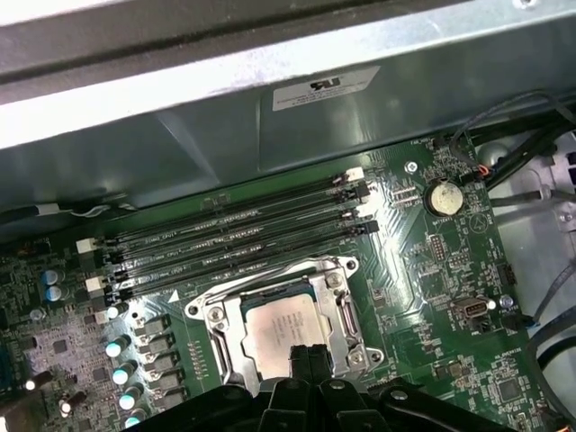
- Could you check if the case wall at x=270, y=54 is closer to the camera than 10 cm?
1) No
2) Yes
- 2
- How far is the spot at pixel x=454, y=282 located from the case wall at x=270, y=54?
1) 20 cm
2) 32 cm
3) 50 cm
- 1
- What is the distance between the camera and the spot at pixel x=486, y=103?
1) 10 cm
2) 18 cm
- 2
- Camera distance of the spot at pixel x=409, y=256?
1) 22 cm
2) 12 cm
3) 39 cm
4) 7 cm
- 1
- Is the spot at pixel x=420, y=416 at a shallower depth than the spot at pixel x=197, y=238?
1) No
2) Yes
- 2
